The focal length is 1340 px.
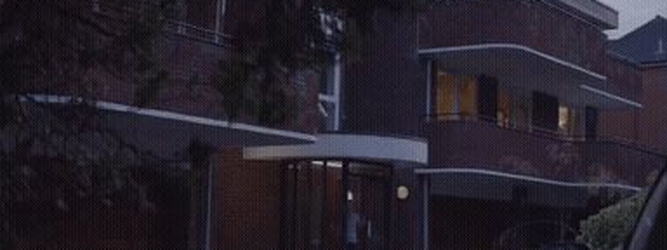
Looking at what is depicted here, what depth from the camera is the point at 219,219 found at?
2469 cm

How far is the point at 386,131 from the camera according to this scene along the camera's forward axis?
94.8 ft

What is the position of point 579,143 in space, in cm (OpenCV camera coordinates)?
(603, 45, 3251)

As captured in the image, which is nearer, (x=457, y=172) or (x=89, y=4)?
(x=89, y=4)

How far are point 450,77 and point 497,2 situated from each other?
10.1 feet

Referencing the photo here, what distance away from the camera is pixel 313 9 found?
25.4ft

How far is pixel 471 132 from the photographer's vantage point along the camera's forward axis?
2862cm

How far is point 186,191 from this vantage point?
2131 cm

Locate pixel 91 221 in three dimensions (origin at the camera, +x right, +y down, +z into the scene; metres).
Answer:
(-3.82, 1.52, 21.30)

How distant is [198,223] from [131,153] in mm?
13359

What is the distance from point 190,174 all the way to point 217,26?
12137 mm

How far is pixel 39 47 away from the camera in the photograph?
28.6 ft

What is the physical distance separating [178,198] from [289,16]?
15133mm

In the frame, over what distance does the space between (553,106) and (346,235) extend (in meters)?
11.7

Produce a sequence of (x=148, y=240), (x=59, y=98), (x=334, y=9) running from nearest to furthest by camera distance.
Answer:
(x=334, y=9) < (x=59, y=98) < (x=148, y=240)

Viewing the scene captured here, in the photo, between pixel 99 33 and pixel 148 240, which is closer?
pixel 99 33

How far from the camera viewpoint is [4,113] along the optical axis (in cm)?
836

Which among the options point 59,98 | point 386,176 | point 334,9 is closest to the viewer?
point 334,9

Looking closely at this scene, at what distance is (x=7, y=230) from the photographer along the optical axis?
922 cm

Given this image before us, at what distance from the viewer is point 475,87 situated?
3171cm

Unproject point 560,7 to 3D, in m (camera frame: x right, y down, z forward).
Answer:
(5.71, -2.96, 33.47)

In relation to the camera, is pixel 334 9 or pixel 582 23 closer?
pixel 334 9

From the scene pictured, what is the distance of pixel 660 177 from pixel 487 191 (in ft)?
101
